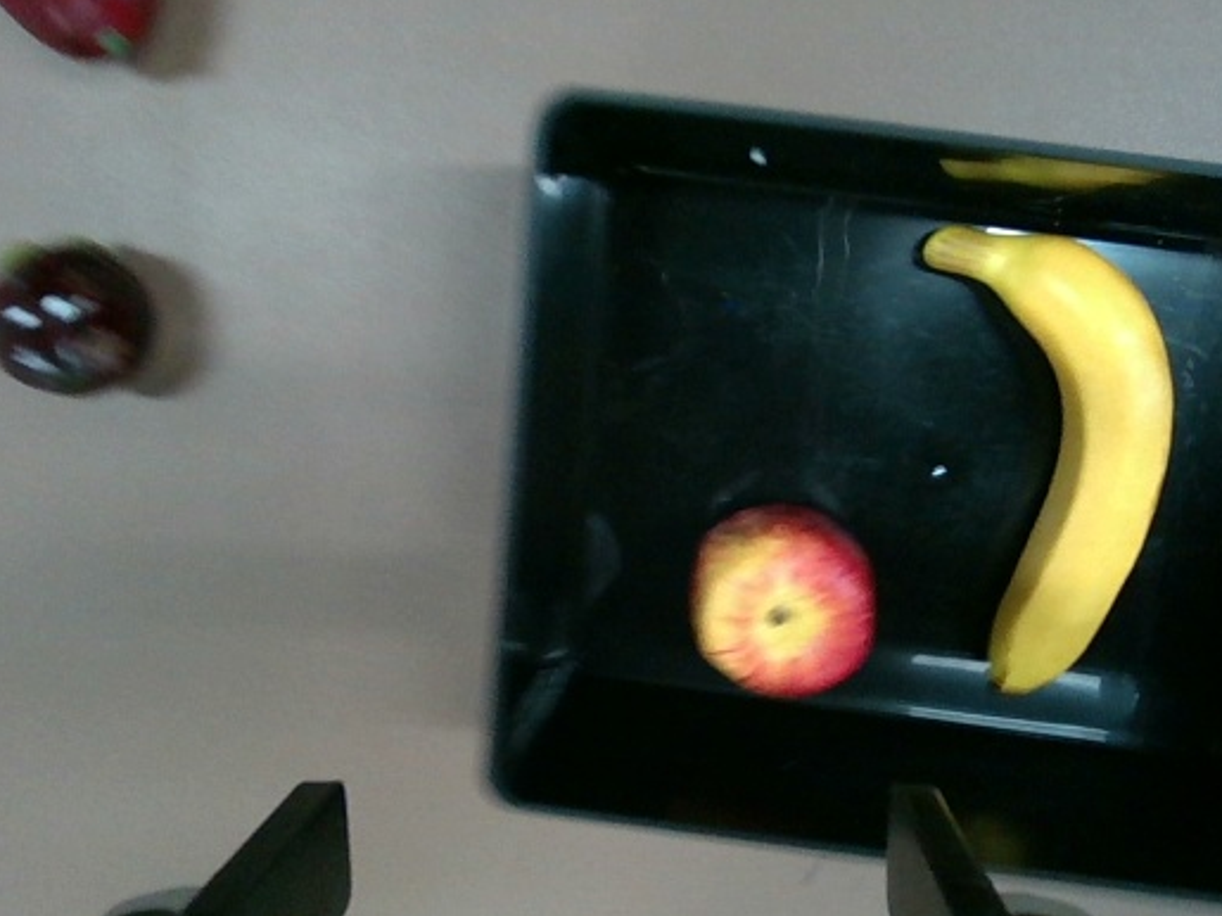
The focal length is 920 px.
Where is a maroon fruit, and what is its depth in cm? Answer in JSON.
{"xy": [65, 316], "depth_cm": 34.8}
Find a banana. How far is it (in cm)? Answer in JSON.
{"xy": [1097, 459], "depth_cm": 33.6}
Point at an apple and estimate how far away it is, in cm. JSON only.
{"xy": [786, 601], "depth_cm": 33.8}
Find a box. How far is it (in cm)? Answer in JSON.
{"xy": [694, 316], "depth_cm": 37.7}
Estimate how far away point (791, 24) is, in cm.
35.3
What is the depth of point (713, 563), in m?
0.347
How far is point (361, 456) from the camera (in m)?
0.404
